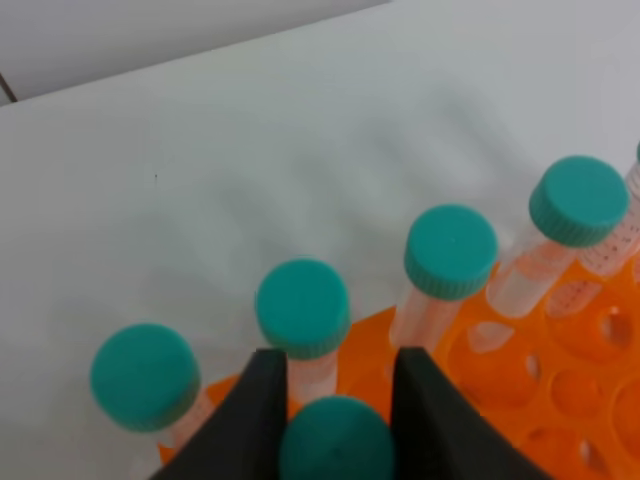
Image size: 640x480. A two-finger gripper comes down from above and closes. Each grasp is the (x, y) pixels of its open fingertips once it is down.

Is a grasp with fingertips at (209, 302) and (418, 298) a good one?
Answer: No

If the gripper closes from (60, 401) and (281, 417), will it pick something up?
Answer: Yes

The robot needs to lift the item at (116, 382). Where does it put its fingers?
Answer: [[94, 470], [239, 352]]

